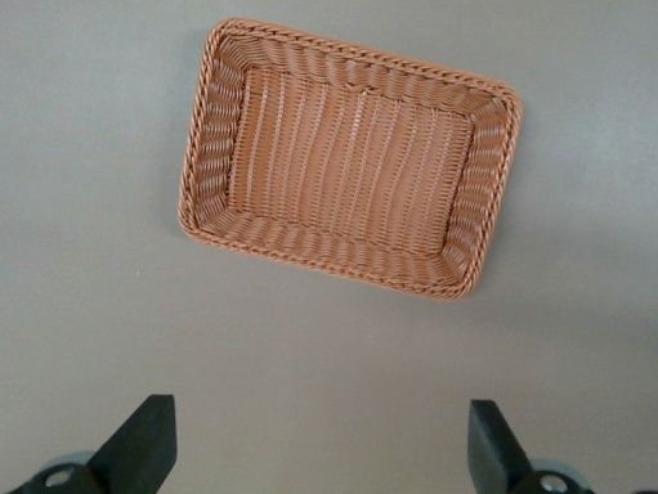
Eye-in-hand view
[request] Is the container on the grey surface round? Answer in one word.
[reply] Rectangular
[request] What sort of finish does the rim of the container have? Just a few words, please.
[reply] Braided, rope-like weave
[request] How much distance lies between the brown basket seen at [350, 54] and the spot at [182, 395], point to point in metres?
[reply] 0.477 m
[request] depth from camera for the brown basket seen at [350, 54]
Answer in metres.
[reply] 0.521 m
[request] Find the distance between the spot at [182, 395] and the camera. Answer in metres.
[reply] 0.670 m
[request] How much distance lies between the spot at [600, 234] and the spot at [560, 407], point to point in metres?
[reply] 0.232 m
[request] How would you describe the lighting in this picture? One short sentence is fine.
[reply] The lighting is soft and diffuse, with only faint shadows.
